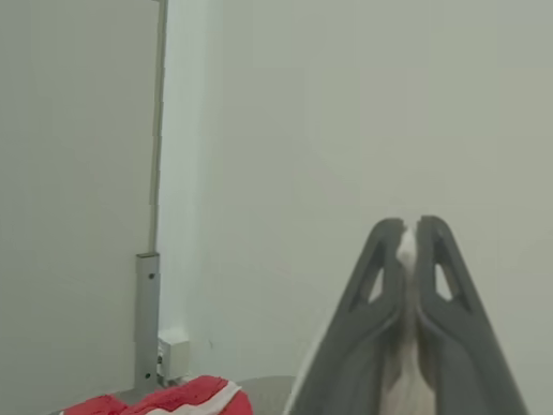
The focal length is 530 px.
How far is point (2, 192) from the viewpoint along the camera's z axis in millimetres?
1042

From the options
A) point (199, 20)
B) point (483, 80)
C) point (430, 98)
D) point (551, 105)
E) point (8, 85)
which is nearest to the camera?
point (551, 105)

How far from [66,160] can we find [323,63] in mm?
509

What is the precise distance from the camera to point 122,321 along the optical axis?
1.17 m

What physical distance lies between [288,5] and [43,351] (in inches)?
30.51

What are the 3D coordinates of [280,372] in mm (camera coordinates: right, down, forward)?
(10, 301, 979)

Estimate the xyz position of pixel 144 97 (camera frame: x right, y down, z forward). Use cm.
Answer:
(-25.0, -22.0, 116.5)

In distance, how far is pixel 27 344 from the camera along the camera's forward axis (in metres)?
1.08

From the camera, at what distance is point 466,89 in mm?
666

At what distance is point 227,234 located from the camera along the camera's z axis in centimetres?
113.6

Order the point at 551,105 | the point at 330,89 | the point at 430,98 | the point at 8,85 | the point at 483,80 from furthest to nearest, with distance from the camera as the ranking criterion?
the point at 8,85 > the point at 330,89 > the point at 430,98 > the point at 483,80 > the point at 551,105

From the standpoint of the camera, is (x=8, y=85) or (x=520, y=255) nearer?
(x=520, y=255)

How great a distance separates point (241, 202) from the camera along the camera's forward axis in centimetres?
110.0

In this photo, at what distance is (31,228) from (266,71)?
500mm

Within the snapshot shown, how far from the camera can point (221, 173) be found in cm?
116.1

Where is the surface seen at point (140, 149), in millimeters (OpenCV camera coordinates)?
(-257, -115, 1170)

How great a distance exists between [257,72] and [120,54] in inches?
10.54

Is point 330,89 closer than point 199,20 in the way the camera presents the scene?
Yes

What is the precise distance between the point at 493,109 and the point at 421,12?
19.7cm

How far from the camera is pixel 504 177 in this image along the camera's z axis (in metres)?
0.61

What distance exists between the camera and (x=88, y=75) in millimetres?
1104

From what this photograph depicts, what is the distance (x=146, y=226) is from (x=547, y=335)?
0.85m
